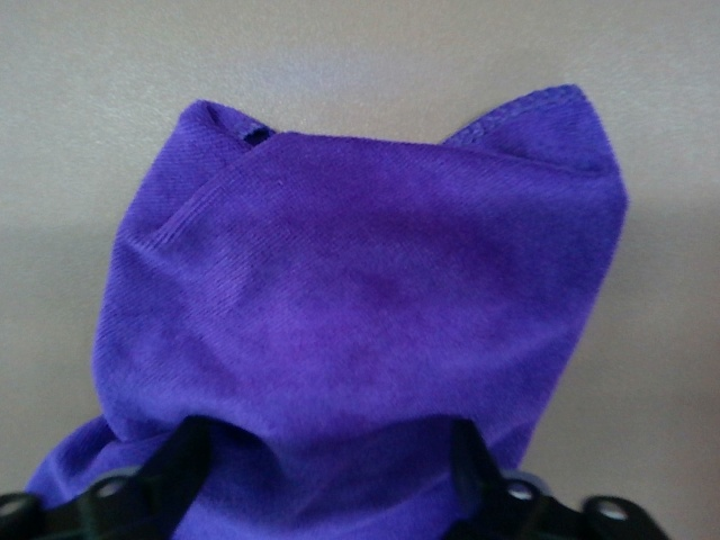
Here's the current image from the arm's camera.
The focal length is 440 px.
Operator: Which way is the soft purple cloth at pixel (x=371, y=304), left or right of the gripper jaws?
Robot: The soft purple cloth at pixel (x=371, y=304) lies to the gripper's right.
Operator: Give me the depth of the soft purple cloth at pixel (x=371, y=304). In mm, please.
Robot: The image puts the soft purple cloth at pixel (x=371, y=304) at a depth of 131 millimetres.
